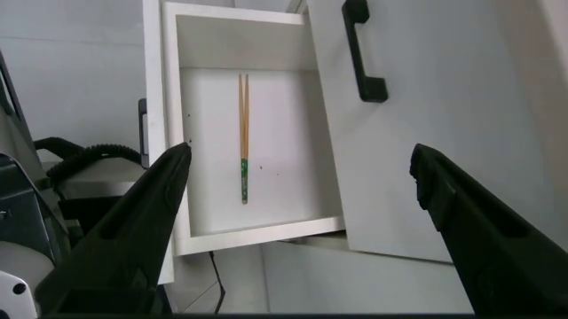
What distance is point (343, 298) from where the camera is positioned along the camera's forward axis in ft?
1.211

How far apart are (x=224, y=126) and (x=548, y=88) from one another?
1.423ft

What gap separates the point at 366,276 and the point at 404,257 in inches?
2.68

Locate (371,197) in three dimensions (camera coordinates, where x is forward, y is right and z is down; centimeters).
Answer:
(30.5, 9.5, 3.8)

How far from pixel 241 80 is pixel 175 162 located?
45.0 cm

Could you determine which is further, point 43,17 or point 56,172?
point 43,17

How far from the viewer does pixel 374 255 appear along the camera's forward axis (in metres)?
0.302

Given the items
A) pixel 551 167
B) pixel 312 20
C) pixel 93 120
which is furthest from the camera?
pixel 93 120

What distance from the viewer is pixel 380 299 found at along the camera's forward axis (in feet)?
0.970

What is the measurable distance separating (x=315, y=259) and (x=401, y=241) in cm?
20.4

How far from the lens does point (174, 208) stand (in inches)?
3.97

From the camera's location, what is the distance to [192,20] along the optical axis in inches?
15.90

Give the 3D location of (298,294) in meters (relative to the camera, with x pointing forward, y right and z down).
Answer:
(0.508, 0.031, 0.236)

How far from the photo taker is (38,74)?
2.610 feet

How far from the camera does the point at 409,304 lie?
255 millimetres

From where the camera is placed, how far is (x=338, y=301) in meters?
0.383

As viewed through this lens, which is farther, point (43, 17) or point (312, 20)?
point (43, 17)

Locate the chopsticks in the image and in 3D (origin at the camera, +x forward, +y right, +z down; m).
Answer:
(243,133), at (0.507, -0.066, -0.048)
